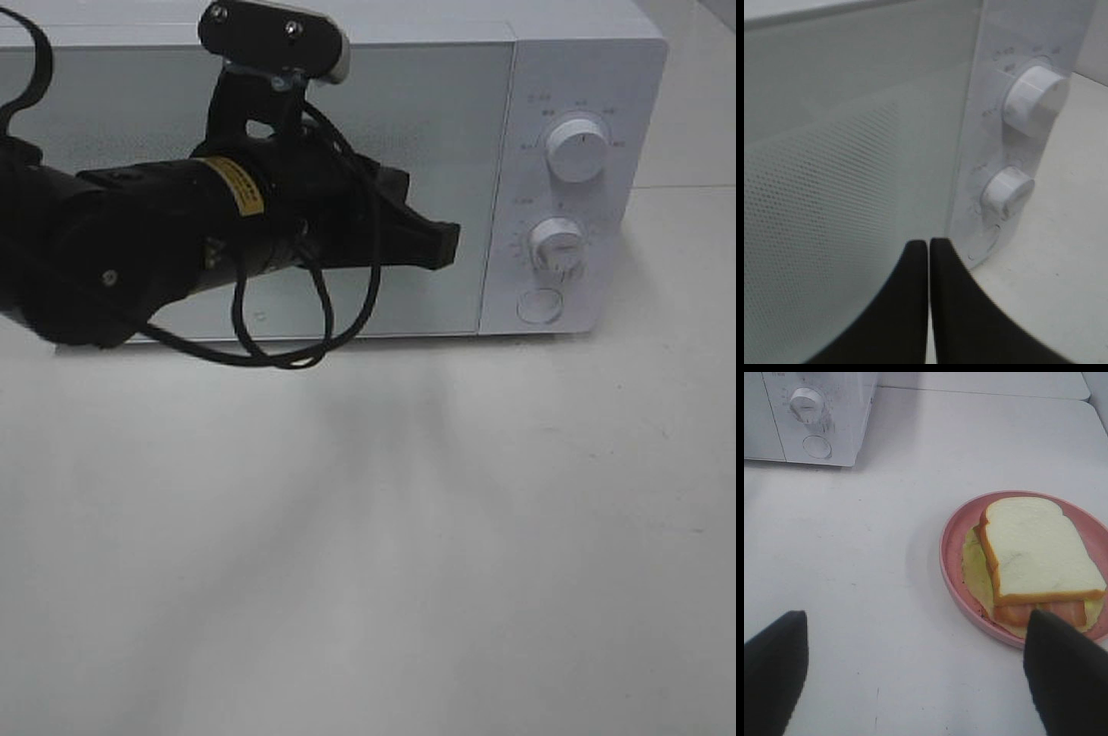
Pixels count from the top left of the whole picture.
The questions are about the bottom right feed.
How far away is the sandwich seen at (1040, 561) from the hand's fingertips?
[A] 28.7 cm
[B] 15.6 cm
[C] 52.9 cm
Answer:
A
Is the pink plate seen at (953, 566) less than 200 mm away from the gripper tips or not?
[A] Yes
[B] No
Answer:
B
